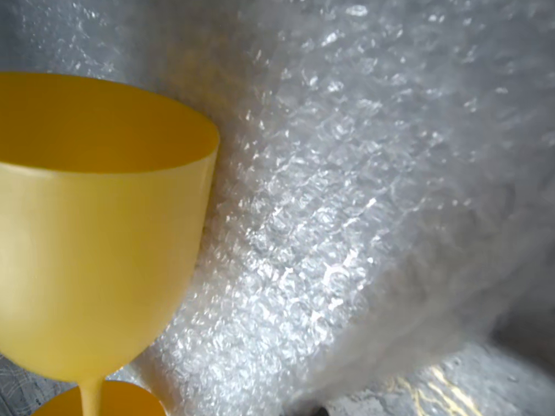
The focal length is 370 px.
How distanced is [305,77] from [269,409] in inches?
4.97

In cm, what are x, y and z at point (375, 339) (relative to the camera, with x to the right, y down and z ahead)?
(3.2, 4.1, 11.7)

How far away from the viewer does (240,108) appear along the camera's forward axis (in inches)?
5.34

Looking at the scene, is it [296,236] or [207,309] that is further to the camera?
[207,309]

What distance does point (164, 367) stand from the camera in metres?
0.207

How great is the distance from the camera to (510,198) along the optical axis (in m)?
0.085

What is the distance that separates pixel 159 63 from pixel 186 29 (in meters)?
0.021

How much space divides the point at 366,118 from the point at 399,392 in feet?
0.268

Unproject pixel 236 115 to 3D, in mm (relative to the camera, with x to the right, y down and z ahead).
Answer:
(-14, -31, 138)

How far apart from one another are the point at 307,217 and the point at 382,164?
1.30 inches

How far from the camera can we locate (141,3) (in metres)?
0.161

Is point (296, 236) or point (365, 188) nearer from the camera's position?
point (365, 188)

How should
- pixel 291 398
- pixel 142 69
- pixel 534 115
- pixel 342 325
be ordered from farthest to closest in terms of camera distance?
pixel 142 69
pixel 291 398
pixel 342 325
pixel 534 115

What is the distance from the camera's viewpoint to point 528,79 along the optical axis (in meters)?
0.079

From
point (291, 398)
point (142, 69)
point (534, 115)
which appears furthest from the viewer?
point (142, 69)

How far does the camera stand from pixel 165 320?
0.133 metres

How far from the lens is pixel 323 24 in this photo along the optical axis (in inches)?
4.26

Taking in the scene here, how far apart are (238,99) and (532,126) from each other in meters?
0.093

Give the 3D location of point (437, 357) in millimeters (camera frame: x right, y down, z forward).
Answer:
(48, 42, 104)

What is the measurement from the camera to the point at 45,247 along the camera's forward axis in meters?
0.100

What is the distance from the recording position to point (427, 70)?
92mm

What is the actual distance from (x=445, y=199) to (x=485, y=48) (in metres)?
0.035

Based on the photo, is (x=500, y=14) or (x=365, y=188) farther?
(x=365, y=188)
